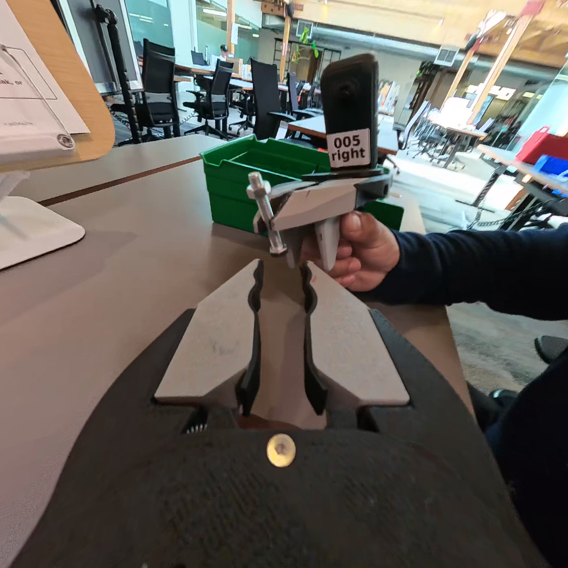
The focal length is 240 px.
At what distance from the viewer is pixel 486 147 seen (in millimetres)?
2909

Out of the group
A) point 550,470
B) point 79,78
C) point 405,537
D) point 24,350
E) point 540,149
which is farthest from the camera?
point 540,149

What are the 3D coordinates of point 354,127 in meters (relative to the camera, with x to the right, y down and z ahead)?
(0.062, -0.136, 0.207)

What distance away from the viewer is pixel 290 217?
0.12 metres

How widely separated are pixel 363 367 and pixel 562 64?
8.49 meters

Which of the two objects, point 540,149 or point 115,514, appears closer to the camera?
point 115,514

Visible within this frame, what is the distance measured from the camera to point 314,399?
0.08m

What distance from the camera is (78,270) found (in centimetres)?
26.3

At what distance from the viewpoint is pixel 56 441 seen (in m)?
0.15

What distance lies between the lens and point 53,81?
9.16 inches

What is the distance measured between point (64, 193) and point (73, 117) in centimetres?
20.0

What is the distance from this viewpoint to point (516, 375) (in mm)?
1244

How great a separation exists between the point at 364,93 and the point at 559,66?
8.30 metres

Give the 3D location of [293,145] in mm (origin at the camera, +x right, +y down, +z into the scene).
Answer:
(18, -272, 470)

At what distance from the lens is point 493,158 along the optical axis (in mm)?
2835

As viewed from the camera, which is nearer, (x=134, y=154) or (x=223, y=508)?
(x=223, y=508)

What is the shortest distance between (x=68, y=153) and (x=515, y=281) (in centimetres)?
49.3

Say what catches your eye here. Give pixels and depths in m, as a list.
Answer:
- printed sheet [27, 80]: 0.216 m
- nut [259, 189]: 0.112 m
- desk [123, 245]: 0.309 m
